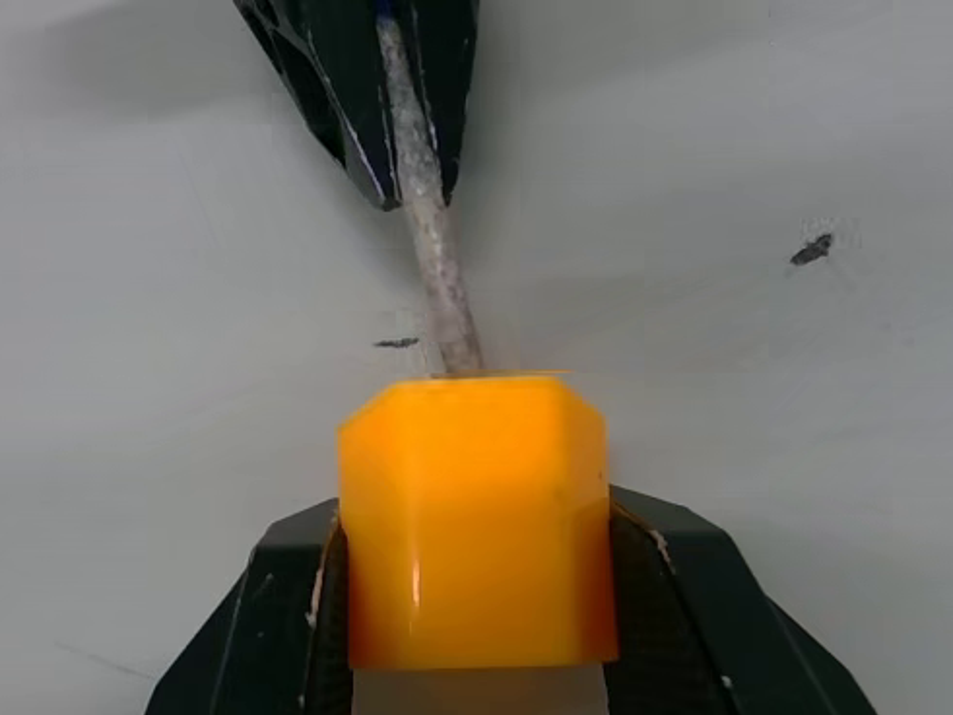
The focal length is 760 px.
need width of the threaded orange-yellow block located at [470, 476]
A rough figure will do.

3 cm

